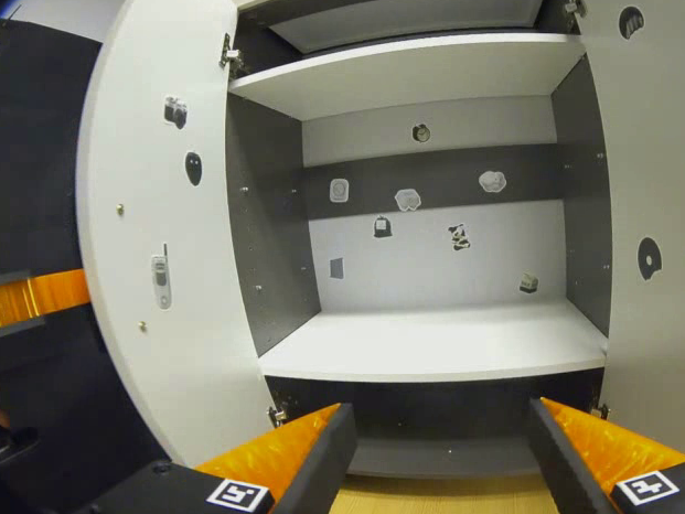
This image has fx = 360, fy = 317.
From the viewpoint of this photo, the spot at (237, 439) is forty-five centimetres away.
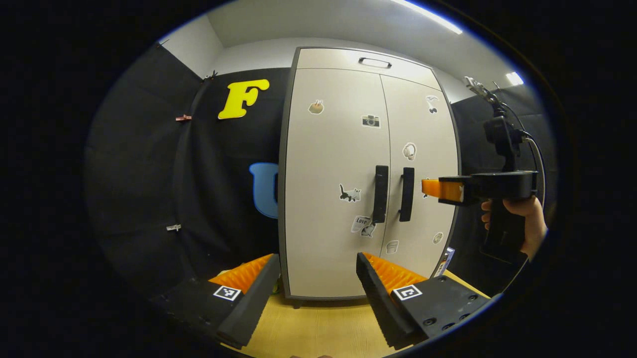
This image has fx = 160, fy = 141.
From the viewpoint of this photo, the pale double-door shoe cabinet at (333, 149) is thirty-six centimetres away.
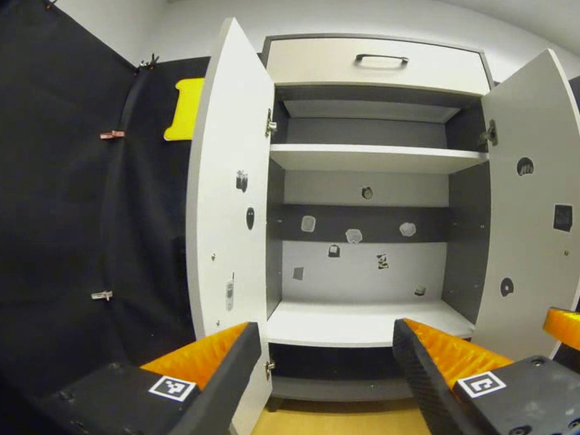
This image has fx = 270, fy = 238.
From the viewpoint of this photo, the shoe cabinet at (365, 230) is seventy-six centimetres away.
